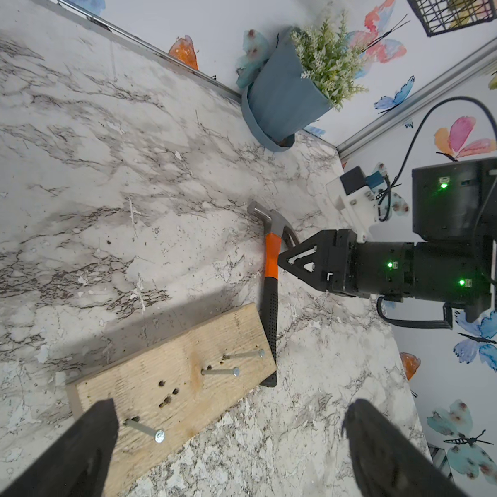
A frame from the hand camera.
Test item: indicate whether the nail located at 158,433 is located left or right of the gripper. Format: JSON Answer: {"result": "left"}
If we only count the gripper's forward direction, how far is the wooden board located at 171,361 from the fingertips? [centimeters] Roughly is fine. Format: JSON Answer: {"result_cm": 12}
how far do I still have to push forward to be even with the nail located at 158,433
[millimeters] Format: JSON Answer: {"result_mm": 51}
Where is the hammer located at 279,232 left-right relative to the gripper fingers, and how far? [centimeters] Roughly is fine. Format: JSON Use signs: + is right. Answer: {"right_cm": 8}
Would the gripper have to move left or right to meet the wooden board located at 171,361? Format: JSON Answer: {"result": "left"}
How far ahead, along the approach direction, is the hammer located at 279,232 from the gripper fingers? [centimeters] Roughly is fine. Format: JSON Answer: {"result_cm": 35}
